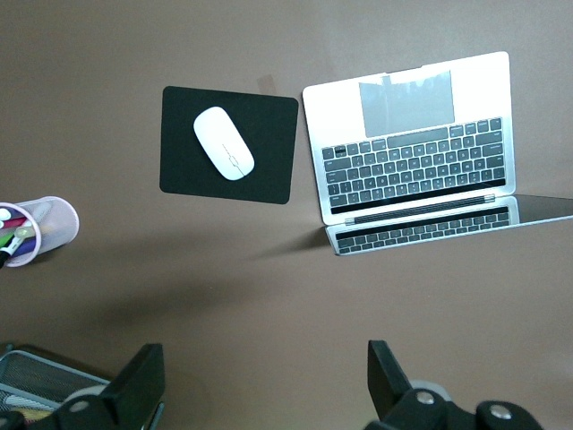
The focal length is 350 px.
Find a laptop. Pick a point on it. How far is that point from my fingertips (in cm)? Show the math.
Where the fingertips would meet: at (267, 350), depth ≈ 16.4 cm
Laptop: at (413, 145), depth ≈ 52.5 cm
Forward = object depth − fingertip depth = 52.5 − 16.4 = 36.1 cm
Right of the fingertips ≈ 19.8 cm
Down from the fingertips ≈ -17.4 cm
Distance = √(forward² + right² + down²) = √(36.1² + 19.8² + (-17.4)²) = 44.7 cm
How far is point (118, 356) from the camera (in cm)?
60.8
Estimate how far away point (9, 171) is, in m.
0.551
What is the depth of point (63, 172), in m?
0.549
